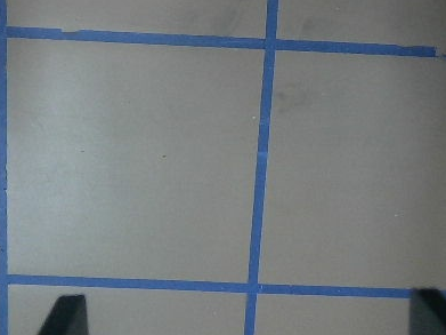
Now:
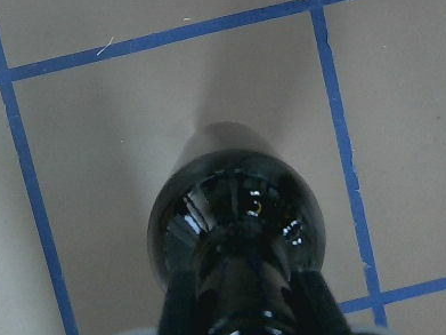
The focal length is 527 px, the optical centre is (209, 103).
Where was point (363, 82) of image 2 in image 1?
[27, 107]
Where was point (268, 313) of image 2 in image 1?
moved
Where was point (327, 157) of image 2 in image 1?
out of view
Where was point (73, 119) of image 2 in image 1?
out of view
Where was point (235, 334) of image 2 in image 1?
out of view
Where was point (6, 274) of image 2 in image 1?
out of view
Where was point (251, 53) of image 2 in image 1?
out of view
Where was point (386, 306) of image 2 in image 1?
[10, 285]
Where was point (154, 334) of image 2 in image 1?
on the gripper
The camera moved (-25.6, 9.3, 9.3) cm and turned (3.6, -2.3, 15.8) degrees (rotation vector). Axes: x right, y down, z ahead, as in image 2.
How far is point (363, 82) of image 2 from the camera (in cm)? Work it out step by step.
Same point in image 1: (27, 107)
Lens distortion: small
Corrected for the turn = (27, 107) rotated by (-3.6, 2.3, -15.8) degrees = (62, 186)
Shift in x = 62 − 363 = -301 px
Pixels from centre = 62 − 209 = -147 px
Depth = (focal length × move right − pixels from centre × move ahead) / shift = (527 × (-25.6) − (-147) × 9.3) / (-301) = (-13491.2 − (-1367.1)) / (-301) = -12124.1 / (-301) = 40.3 cm
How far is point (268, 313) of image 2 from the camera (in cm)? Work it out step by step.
Same point in image 1: it moved, so can't triangulate
Depth by eye ≈ 12.4 cm
